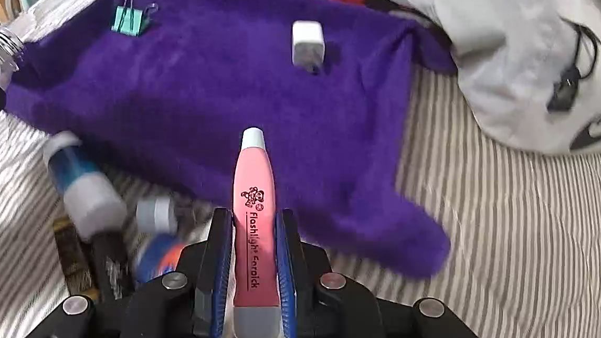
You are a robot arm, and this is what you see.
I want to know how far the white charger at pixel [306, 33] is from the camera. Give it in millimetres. 255 mm or so.
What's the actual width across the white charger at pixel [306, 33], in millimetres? My estimate is 27 mm.
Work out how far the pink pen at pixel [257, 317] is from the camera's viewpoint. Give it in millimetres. It's about 97 mm away.
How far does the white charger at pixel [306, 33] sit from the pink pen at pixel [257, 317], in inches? Roughly 8.6 in.
